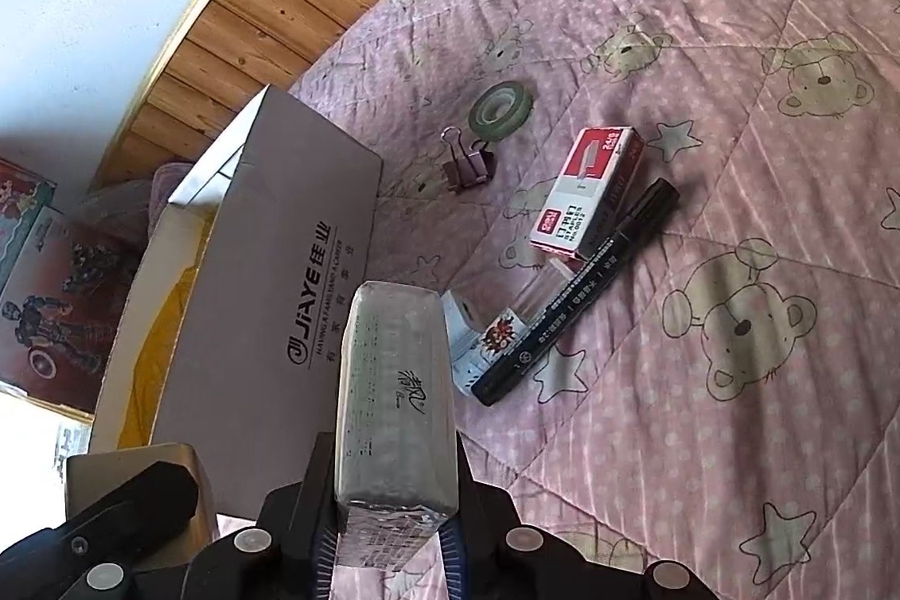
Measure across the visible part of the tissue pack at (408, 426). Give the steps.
Real size ≈ 2.4 cm
Edges: (336, 428), (455, 426)
Size in pixels = sqrt((455 - 336)^2 + (428 - 426)^2) = 119 px
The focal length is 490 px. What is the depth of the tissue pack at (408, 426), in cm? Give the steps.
Depth = focal length * real size / size in pixels = 490 * 2.4 / 119 = 9.9 cm
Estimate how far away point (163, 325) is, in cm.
46.3
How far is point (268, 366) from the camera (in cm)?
28.6
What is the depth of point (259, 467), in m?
0.268
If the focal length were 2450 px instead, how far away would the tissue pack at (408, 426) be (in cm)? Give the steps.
Depth = focal length * real size / size in pixels = 2450 * 2.4 / 119 = 49.4 cm
